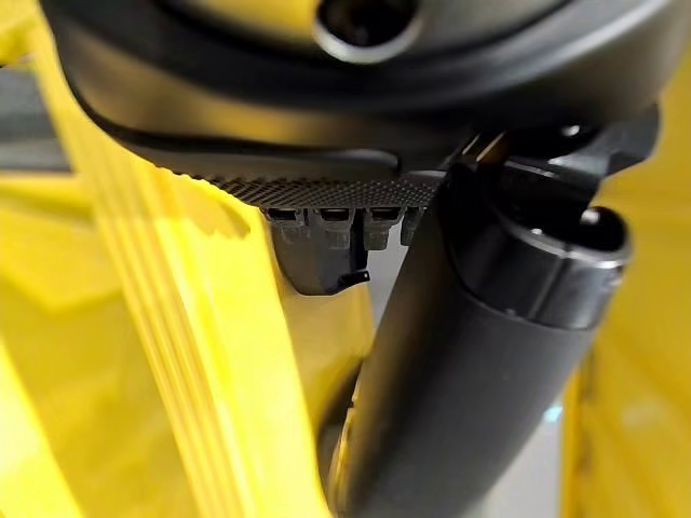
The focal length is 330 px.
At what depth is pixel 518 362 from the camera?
61 mm

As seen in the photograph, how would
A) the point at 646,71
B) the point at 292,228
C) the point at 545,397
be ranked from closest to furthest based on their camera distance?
the point at 646,71
the point at 545,397
the point at 292,228

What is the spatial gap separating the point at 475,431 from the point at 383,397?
2.2 cm

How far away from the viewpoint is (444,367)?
2.62 inches

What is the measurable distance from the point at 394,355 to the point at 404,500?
4.2 cm

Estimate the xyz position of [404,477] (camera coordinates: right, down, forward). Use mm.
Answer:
(11, 52, 82)

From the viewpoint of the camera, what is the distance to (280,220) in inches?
4.90

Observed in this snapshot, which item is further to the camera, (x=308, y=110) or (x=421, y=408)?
(x=421, y=408)

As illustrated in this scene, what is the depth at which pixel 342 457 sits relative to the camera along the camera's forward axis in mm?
110

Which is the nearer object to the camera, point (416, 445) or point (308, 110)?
point (308, 110)

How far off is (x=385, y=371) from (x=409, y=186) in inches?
1.75

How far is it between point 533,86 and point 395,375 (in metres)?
0.06

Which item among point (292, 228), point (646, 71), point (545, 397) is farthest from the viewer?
point (292, 228)

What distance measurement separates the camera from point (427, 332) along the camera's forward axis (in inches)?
2.63

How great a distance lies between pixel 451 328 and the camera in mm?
63

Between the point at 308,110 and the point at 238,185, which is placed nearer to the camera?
the point at 308,110

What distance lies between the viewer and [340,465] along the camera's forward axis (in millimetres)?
110

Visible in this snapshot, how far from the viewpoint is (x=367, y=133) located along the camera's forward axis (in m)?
0.05

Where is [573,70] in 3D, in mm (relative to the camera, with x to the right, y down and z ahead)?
(28, -26, 42)

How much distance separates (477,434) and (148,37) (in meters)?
0.09

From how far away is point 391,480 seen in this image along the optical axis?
0.08 meters

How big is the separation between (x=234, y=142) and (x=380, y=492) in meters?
0.09

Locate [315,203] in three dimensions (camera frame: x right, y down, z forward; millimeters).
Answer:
(-13, -20, 95)
